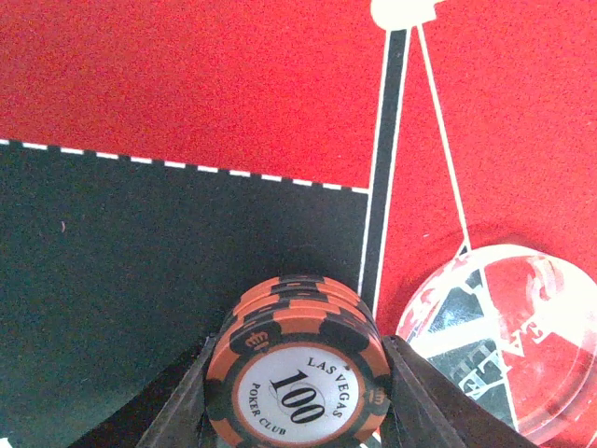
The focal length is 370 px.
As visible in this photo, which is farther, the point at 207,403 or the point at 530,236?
the point at 530,236

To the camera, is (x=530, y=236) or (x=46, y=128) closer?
(x=46, y=128)

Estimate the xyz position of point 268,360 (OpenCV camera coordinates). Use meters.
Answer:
(-0.006, 0.026, 0.073)

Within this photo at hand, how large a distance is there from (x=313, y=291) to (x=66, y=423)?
0.249ft

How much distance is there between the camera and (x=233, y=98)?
84 millimetres

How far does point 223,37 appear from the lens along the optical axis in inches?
3.21

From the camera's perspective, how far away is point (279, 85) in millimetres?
85

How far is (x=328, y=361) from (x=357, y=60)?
0.223 ft

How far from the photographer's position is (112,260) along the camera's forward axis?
0.088 metres

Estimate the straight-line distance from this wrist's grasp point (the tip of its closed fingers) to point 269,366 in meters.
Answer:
0.024

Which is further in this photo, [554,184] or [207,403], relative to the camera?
[554,184]

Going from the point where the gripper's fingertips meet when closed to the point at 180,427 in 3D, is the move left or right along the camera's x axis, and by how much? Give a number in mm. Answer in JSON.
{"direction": "left", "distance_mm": 20}

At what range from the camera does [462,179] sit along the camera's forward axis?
0.095 m

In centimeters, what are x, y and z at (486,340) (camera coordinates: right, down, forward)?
(5.3, 3.1, 10.1)

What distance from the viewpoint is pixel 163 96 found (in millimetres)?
82

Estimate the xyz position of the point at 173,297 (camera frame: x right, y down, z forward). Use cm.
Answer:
(-3.1, 1.7, 9.2)

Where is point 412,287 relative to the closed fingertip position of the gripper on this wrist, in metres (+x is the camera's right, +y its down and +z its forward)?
(0.031, -0.018, 0.005)

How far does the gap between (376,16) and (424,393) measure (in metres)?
0.081

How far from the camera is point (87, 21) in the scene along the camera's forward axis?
7.7 cm

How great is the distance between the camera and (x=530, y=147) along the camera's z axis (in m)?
0.096

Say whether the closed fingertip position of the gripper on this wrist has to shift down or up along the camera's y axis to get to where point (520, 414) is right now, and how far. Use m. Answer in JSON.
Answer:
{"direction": "down", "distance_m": 0.022}

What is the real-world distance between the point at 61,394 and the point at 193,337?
0.122 feet

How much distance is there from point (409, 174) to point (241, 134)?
0.043 m

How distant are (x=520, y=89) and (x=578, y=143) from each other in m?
0.023

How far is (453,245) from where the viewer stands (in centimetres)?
9.9
